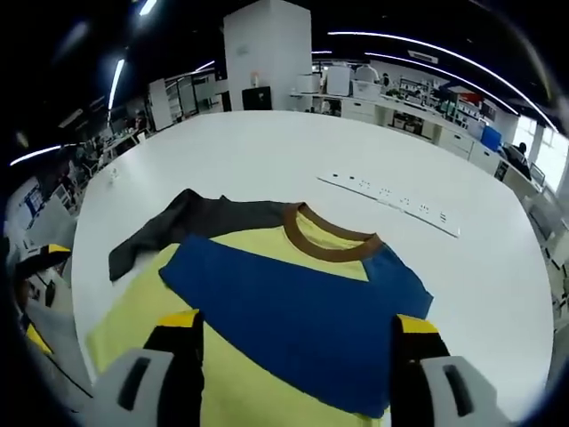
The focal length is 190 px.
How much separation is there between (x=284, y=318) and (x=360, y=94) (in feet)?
7.541

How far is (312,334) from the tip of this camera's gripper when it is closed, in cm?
5.5

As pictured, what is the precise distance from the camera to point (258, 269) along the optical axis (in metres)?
0.214

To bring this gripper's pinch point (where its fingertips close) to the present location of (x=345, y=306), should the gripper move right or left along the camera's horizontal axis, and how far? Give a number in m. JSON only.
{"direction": "right", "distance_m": 0.042}

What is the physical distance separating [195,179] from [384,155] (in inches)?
19.98

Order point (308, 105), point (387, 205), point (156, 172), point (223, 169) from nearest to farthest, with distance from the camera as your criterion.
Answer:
point (387, 205) < point (223, 169) < point (156, 172) < point (308, 105)

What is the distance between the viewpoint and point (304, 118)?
30.35 inches

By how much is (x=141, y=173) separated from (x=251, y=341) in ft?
2.289

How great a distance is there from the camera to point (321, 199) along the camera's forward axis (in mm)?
315

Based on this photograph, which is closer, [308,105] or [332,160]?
[332,160]

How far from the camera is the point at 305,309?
179 millimetres

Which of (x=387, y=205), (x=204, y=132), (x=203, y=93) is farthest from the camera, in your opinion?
(x=203, y=93)

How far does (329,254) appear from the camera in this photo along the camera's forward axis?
22.8 cm

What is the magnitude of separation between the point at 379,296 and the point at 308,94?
2.477 m

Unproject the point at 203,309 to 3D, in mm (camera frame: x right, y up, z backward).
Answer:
(-99, -86, -176)

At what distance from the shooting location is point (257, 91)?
6.249 feet

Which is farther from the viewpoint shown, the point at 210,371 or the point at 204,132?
the point at 204,132

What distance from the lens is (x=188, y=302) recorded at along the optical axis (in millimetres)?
180

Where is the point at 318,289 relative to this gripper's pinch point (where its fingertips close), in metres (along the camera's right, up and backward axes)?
(0.015, -0.009, -0.067)

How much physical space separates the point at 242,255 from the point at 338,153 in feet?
1.225

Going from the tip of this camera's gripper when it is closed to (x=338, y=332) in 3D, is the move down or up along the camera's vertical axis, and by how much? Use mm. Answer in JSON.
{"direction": "down", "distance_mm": 43}

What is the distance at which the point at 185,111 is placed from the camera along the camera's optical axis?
4.411 m

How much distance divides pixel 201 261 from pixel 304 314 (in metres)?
0.146

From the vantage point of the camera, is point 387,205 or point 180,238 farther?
point 387,205

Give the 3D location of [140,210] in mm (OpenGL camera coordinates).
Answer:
(-355, 46, -329)

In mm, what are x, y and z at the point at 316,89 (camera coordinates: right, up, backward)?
(283, 1803, -1903)

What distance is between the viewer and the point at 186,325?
0.081 metres
